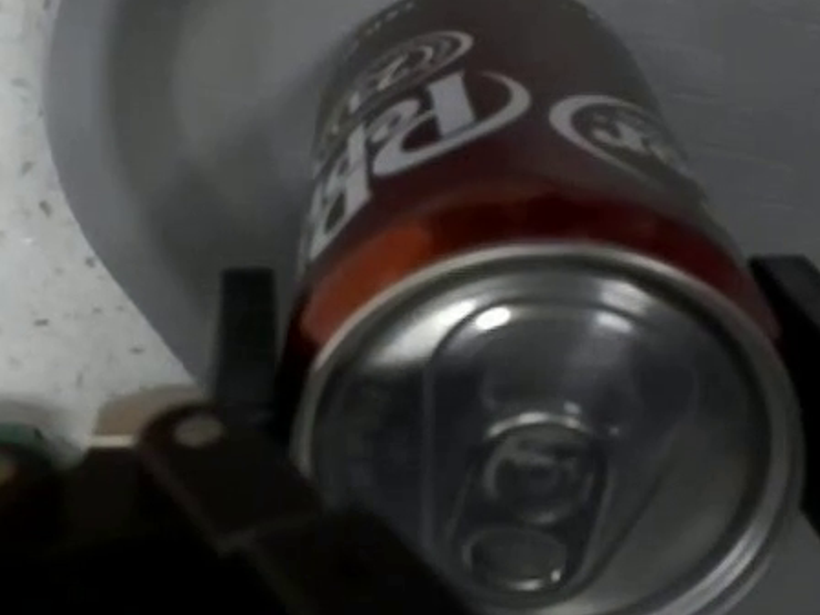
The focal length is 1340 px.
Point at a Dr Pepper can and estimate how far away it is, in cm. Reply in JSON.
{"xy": [544, 403], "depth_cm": 14.4}
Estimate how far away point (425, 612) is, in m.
0.088
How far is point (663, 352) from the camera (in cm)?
14.2
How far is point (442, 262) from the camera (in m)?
0.141
